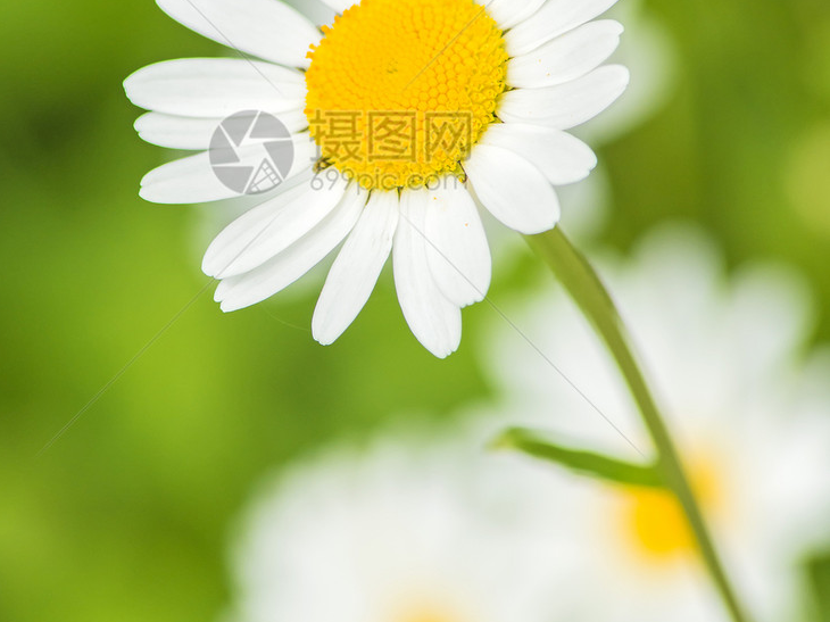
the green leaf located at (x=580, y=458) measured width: 0.2 cm.
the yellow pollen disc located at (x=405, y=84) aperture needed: 1.5 cm.
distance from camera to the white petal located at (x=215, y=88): 14.8 cm.
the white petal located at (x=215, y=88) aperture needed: 0.4 cm.
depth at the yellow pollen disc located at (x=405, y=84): 14.3 cm.
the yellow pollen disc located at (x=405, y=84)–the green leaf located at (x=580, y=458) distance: 3.7 cm.
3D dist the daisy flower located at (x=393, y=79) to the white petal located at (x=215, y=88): 1.3 cm.
